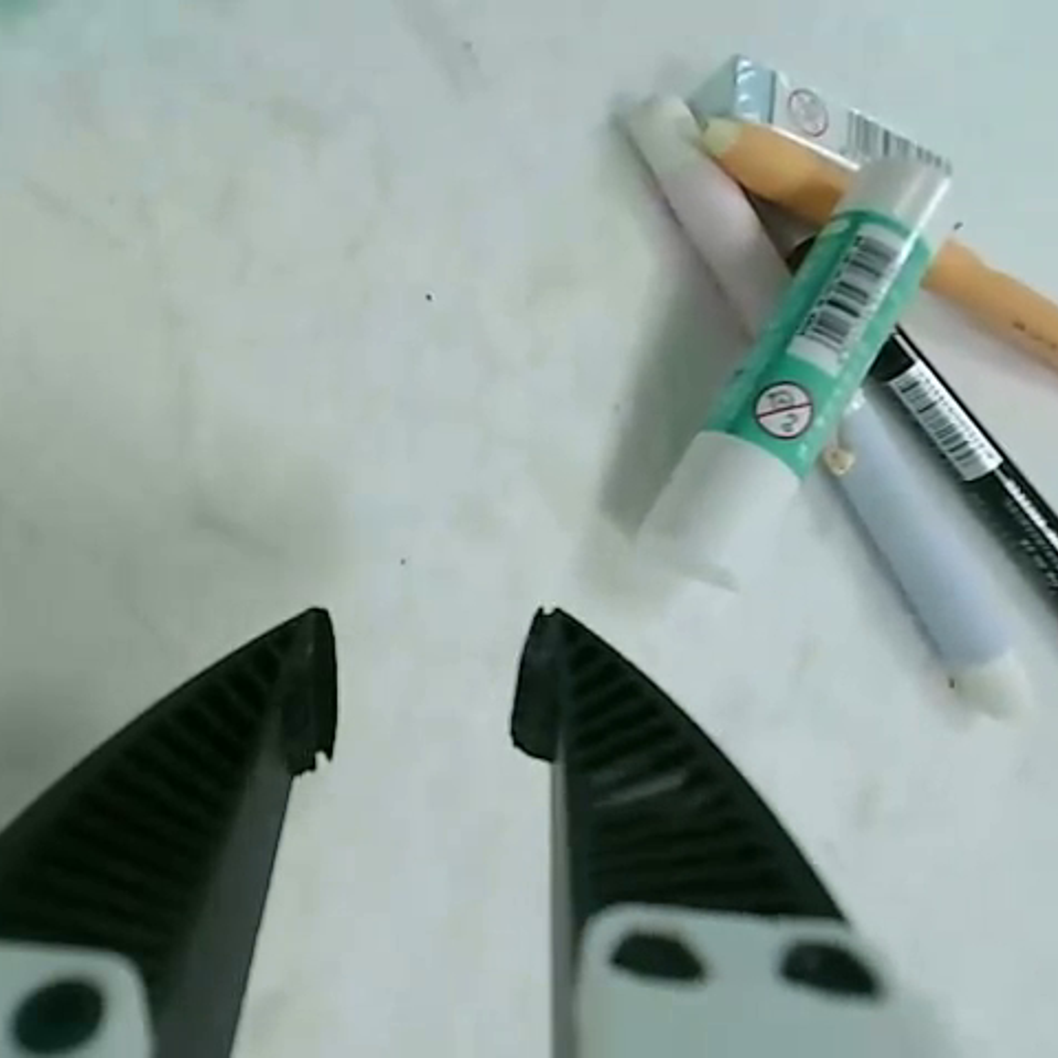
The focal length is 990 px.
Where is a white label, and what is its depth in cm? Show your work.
Pixel: (915, 386)
Endpoints: (905, 373), (986, 472)
Apparent span = √((986 − 905)² + (472 − 373)²) = 128 px
Physical span ≈ 2.8 cm
Depth = focal length × physical span ÷ apparent span = 990 × 2.8 ÷ 128 = 21.7 cm
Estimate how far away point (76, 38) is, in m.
0.165
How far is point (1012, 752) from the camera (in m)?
0.208
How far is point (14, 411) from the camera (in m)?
0.149
